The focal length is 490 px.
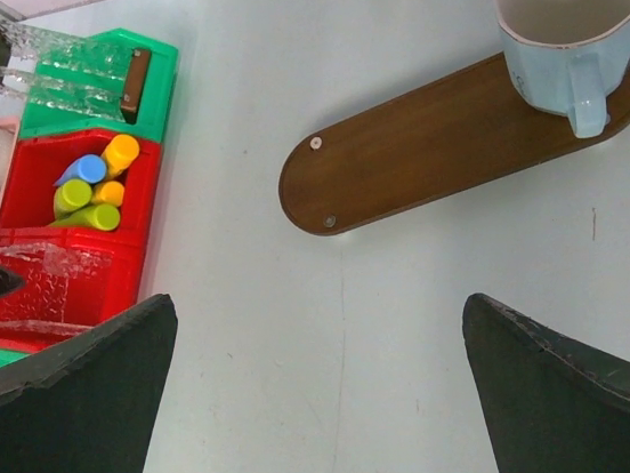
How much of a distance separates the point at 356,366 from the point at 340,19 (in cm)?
35.0

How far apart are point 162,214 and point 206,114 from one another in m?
0.125

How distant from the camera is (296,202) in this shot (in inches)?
17.78

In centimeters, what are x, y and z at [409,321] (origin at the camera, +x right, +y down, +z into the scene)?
(7.8, 7.0, 40.5)

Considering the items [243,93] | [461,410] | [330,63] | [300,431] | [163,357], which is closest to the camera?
[163,357]

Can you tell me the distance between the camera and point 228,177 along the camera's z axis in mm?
531

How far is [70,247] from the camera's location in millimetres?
504

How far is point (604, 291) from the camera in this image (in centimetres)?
34.6

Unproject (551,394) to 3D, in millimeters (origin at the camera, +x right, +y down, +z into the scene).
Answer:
(45, 30, 92)

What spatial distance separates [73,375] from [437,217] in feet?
1.185

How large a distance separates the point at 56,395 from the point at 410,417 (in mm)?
346

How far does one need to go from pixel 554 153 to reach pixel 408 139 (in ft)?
0.374

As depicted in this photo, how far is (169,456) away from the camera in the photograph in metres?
0.478

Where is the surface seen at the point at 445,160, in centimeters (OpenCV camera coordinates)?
(10.5, -6.1, 39.6)

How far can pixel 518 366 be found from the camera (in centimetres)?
10.7

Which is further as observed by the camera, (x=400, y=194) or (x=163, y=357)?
(x=400, y=194)

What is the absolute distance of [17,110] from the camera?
0.754 meters

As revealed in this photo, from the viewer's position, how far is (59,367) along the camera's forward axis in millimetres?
89

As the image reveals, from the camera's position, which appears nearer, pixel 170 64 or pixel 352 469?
pixel 352 469

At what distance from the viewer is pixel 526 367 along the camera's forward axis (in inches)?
4.06

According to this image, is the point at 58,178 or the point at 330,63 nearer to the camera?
the point at 330,63

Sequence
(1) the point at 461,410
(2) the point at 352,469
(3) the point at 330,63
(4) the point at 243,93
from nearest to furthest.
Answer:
(1) the point at 461,410, (2) the point at 352,469, (3) the point at 330,63, (4) the point at 243,93

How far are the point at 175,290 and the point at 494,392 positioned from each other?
0.449 meters
